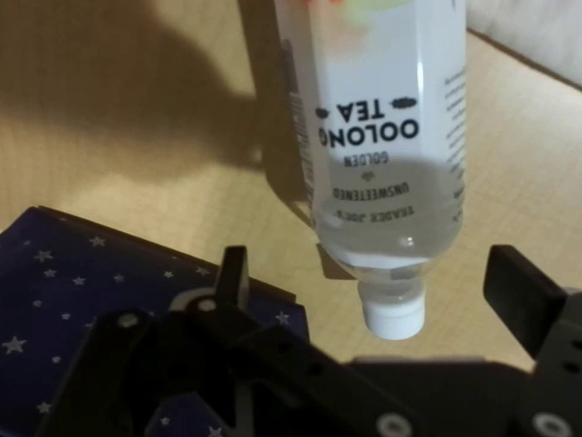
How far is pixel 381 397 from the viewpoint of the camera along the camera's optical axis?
76 millimetres

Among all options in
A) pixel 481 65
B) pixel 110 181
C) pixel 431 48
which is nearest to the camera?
pixel 431 48

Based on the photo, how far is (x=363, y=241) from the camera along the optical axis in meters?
0.176

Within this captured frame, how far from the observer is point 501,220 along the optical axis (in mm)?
235

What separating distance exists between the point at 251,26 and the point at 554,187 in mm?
168

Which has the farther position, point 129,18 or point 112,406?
point 129,18

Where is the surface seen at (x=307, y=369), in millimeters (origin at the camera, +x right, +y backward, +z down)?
(3, -86, 29)

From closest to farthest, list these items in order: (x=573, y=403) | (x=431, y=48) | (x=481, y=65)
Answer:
(x=573, y=403) → (x=431, y=48) → (x=481, y=65)

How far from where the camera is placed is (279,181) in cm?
23.9

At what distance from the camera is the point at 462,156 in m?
0.179

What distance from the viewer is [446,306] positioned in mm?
264

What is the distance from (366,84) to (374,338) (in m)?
0.180

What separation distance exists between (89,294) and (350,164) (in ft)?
0.489

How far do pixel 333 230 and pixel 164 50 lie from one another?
0.120 m

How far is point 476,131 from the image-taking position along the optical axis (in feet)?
0.706

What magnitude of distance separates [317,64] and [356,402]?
11.7 centimetres

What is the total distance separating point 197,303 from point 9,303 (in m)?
0.146

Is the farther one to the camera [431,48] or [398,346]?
[398,346]

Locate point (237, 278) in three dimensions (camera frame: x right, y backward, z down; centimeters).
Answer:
(-1.6, -13.1, 1.8)

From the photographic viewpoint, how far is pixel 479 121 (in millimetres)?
213

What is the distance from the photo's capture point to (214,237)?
0.851ft

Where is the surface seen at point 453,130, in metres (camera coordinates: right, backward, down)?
(0.061, -0.167, -0.033)

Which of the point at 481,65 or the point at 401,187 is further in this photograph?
the point at 481,65
